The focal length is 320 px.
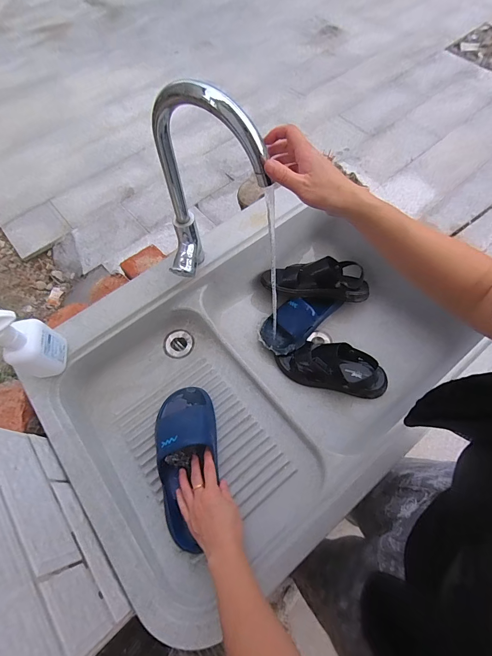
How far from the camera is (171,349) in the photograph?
67.0 centimetres

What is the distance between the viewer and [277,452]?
54.2cm

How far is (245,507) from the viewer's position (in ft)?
1.621

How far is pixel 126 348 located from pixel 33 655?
46.1 centimetres

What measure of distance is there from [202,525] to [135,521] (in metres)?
0.134

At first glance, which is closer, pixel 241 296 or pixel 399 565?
pixel 399 565

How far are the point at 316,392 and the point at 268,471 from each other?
25.5 centimetres

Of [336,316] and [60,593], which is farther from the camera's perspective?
[336,316]

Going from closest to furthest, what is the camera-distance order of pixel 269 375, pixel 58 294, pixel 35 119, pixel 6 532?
pixel 6 532
pixel 269 375
pixel 58 294
pixel 35 119

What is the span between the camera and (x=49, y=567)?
0.349 metres

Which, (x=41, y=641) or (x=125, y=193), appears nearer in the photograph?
(x=41, y=641)

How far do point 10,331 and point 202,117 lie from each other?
183.6 centimetres

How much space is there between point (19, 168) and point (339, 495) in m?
2.190

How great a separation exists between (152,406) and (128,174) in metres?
1.572

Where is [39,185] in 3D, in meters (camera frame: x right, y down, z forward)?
(-1.114, -0.766, 1.729)

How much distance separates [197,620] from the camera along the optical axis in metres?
0.418

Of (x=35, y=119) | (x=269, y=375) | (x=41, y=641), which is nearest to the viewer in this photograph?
(x=41, y=641)

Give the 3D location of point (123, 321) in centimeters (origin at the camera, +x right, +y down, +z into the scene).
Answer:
(-23.1, -1.3, 60.6)

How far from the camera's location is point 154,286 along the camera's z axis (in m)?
0.636

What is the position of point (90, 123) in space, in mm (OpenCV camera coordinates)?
(-916, -1207, 1895)

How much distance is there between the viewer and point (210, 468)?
1.643 feet

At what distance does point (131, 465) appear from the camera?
555mm

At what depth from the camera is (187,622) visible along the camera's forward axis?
41.6 centimetres
